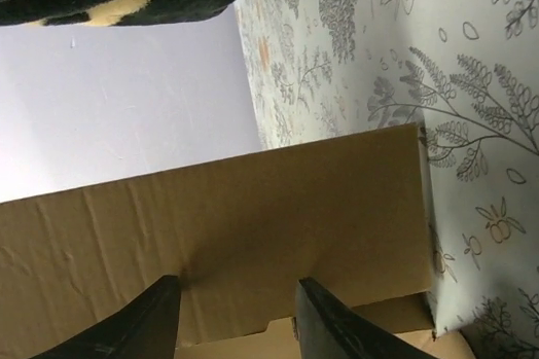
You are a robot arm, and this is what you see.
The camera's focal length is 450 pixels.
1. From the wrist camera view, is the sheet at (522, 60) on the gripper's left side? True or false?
False
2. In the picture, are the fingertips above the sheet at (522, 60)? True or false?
False
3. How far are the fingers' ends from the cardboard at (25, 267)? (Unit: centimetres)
7.0
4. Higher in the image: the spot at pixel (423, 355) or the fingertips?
The fingertips
